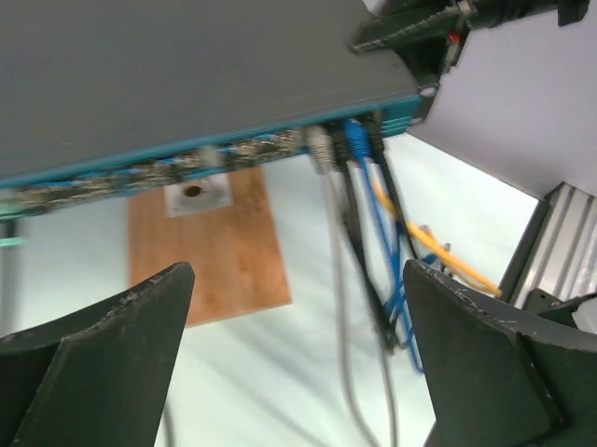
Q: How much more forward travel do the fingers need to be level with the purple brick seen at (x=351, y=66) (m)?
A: No purple brick in this image
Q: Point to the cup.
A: Cup not found
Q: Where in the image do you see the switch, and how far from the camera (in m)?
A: (x=187, y=65), 0.282m
